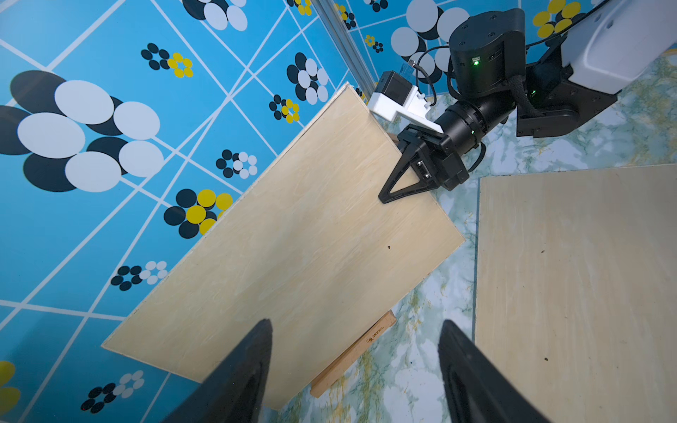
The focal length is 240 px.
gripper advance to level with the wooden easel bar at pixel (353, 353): 0.21 metres
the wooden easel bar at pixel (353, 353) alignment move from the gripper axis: 0.01 metres to the right, 0.36 metres down
